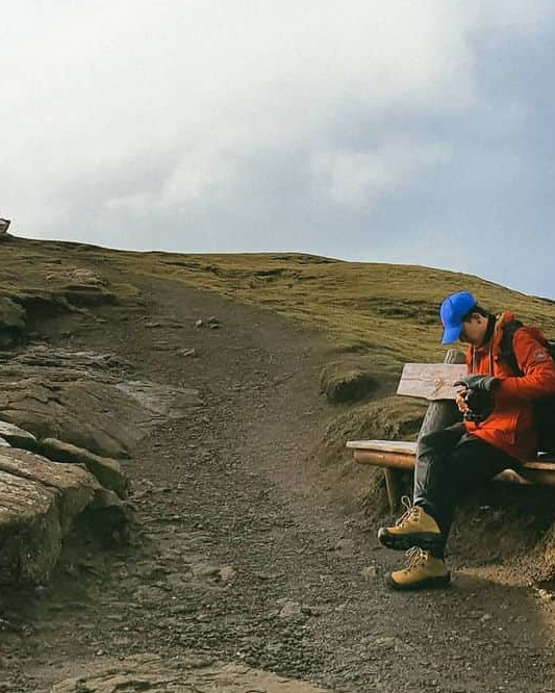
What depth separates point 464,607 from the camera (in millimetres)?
8721

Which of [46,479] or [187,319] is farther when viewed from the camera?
[187,319]

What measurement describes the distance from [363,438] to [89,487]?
394 cm

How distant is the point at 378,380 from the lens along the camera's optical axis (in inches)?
602

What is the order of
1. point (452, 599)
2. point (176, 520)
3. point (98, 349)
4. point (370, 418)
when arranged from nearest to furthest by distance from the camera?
1. point (452, 599)
2. point (176, 520)
3. point (370, 418)
4. point (98, 349)

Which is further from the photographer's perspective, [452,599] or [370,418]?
[370,418]

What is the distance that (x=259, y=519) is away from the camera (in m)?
11.4

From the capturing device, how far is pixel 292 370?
692 inches

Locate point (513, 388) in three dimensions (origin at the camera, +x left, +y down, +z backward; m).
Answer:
(-1.88, 0.33, -8.91)

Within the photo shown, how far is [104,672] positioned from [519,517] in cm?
395

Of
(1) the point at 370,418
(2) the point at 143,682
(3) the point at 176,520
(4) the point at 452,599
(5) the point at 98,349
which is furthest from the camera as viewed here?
(5) the point at 98,349

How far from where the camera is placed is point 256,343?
19390 mm

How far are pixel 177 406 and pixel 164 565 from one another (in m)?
5.98

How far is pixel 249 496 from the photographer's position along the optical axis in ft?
40.1

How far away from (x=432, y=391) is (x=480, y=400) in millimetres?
1855

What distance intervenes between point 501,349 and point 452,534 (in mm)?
1918

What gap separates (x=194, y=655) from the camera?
313 inches

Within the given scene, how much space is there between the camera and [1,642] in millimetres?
7984

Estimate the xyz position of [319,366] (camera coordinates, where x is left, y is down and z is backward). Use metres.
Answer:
(-0.65, 0.30, -17.41)

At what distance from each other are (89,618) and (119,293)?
44.1 feet

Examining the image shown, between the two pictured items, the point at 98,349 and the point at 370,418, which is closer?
the point at 370,418

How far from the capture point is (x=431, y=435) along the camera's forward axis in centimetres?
931

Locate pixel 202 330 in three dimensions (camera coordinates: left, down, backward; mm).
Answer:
(1360, -300, -20222)
